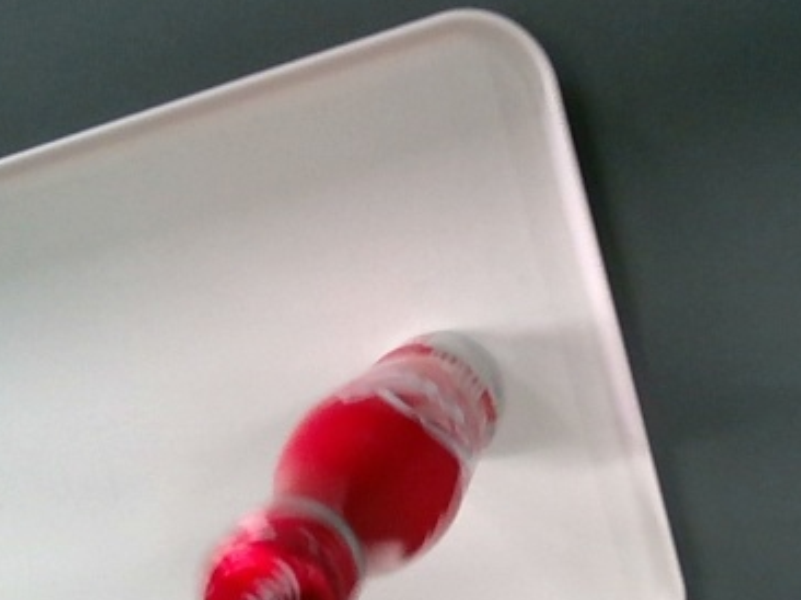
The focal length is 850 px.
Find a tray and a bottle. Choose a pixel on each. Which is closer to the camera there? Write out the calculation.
Tray: at (53, 353), depth ≈ 34.3 cm
Bottle: at (375, 467), depth ≈ 22.4 cm
Depths: 22.4 < 34.3
Answer: bottle
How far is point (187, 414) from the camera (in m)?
0.342
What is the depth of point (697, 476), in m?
0.323
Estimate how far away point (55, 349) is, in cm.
34.2
